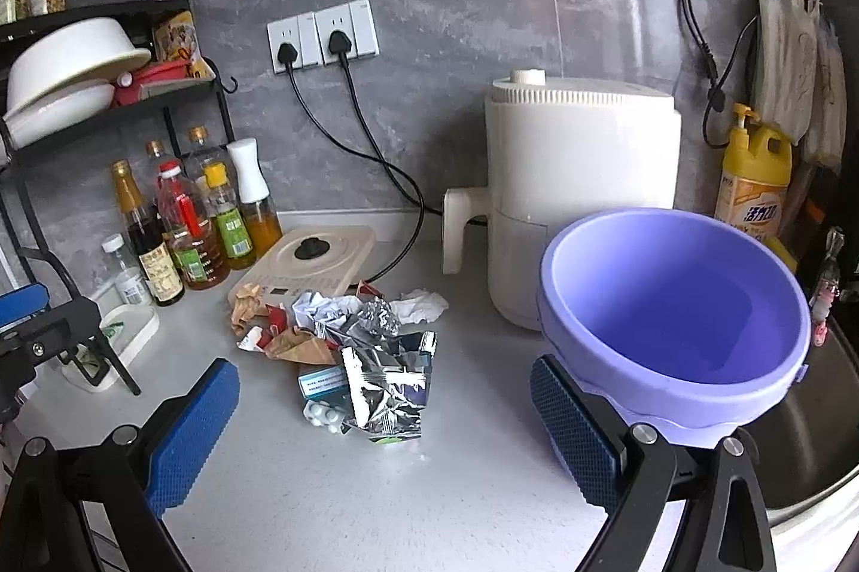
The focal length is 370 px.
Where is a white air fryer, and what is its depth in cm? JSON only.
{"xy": [573, 146], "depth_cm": 26.3}
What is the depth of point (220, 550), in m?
0.201
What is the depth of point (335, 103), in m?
0.536
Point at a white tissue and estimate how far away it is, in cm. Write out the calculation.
Location: (420, 306)
Edge pixels: (391, 308), (447, 303)
Span in the image = √((447 - 391)² + (308 - 303)²) = 56 px
Physical span ≈ 6.7 cm
Depth = focal length × physical span / span in the image = 370 × 6.7 / 56 = 44.3 cm
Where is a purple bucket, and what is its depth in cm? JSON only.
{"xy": [673, 317], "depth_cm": 24.7}
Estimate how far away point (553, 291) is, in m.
0.187
